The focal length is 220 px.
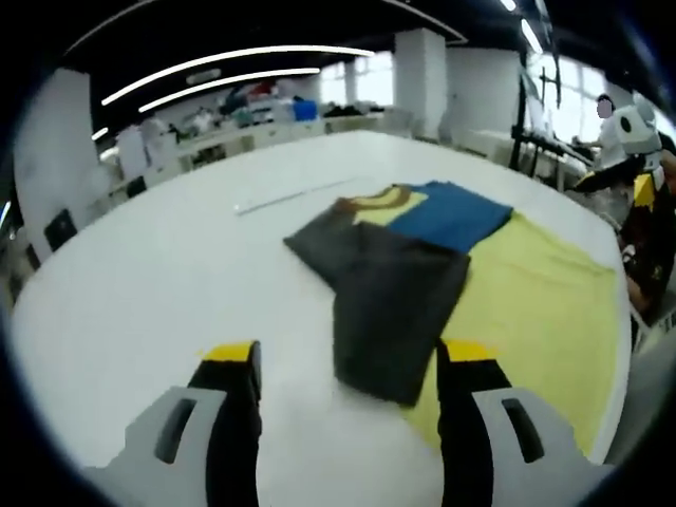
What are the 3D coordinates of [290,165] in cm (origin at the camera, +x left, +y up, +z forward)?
(15.3, 23.0, 57.0)

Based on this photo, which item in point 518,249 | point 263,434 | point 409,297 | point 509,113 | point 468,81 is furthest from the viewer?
point 468,81

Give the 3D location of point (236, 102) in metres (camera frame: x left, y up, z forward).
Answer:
(2.945, 3.887, 4.481)

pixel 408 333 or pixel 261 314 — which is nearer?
pixel 408 333

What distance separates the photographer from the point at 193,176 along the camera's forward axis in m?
0.65

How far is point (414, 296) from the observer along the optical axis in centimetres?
17.8

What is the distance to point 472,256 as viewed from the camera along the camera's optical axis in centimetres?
22.9

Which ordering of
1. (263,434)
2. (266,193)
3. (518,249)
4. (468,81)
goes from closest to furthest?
(263,434), (518,249), (266,193), (468,81)

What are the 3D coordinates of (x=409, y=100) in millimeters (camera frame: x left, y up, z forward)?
(-1190, 2849, 3504)

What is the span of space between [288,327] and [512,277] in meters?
0.23

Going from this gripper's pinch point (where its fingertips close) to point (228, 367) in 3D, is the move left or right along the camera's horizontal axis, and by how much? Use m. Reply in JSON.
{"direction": "left", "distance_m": 0.047}

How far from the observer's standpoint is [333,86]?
16.924ft

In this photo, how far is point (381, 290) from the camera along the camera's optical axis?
0.594 ft

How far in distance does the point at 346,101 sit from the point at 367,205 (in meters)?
6.44

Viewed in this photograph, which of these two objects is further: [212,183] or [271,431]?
[212,183]

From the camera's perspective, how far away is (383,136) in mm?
893

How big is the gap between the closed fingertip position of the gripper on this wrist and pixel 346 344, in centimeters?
2.7

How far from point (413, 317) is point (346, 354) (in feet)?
0.20

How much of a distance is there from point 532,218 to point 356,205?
0.32m

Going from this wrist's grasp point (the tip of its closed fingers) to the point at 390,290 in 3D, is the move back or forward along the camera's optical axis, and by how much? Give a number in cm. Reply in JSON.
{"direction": "forward", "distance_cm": 5.6}

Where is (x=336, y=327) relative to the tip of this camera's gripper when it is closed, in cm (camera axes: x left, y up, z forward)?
(0.5, -0.7, 3.5)

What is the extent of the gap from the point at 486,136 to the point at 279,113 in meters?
2.35

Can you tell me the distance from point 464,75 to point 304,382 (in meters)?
5.20

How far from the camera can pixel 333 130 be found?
2.58 metres

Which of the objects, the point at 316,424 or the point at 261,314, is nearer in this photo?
the point at 316,424

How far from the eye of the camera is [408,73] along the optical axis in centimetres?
317.6

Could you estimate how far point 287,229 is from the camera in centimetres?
29.7
